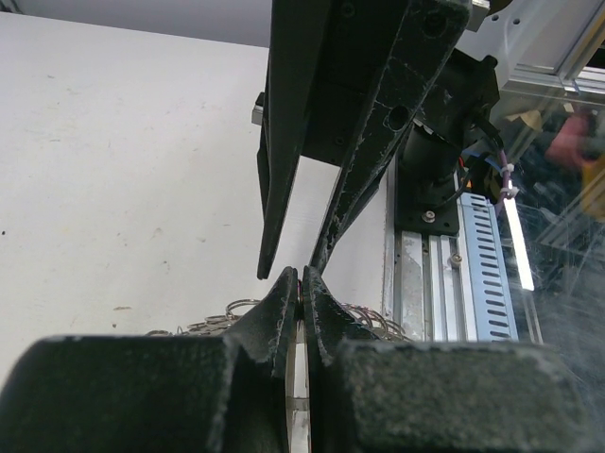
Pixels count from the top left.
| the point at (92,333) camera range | 31.7 centimeters |
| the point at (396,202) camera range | 42.4 centimeters |
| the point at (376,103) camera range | 13.9 centimeters |
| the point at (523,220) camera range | 42.6 centimeters |
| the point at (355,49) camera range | 14.3 centimeters |
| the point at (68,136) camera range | 46.4 centimeters |
